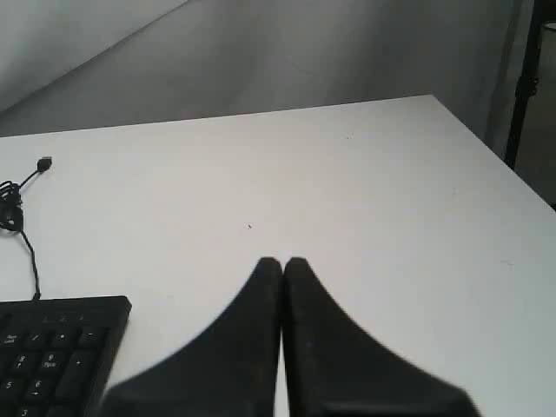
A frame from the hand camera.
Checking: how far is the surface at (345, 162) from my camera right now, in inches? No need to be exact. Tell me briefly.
Approximately 21 inches.

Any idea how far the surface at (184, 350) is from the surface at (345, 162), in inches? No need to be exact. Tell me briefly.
About 19 inches, straight-line.

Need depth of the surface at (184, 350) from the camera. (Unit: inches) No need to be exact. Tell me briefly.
Close to 3 inches.

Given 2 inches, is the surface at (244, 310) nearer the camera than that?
no

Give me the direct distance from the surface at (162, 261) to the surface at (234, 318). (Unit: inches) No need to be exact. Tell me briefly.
roughly 14 inches

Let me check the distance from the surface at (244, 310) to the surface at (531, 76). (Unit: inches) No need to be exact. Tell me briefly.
Straight line: 33 inches.

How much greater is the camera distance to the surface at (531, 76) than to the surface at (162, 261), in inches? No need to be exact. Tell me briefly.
My estimate is 14 inches.

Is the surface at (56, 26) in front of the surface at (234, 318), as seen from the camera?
no

